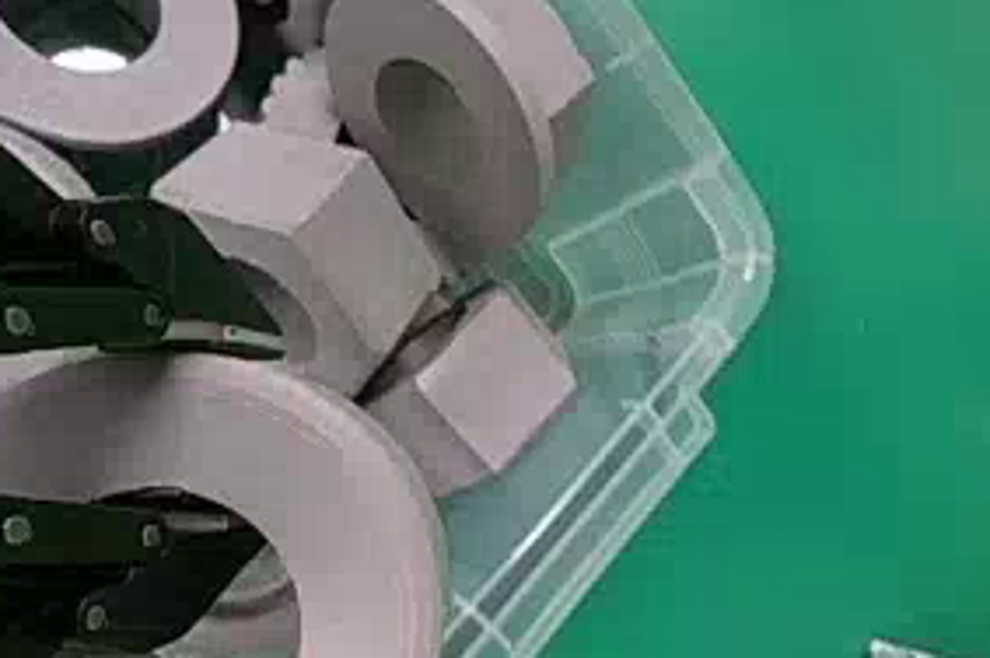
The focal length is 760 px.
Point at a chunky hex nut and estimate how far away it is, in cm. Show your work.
Pixel: (288, 201)
Endpoints: (227, 135), (397, 344)
Size in pixels = sqrt((397 - 227)**2 + (344 - 135)**2) = 269 px
Actual size ~ 8.9 cm
Distance = focal length * actual size / size in pixels = 760 * 8.9 / 269 = 25.1 cm
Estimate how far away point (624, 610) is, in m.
0.43
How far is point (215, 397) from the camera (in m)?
0.13
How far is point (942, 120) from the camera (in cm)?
56.8
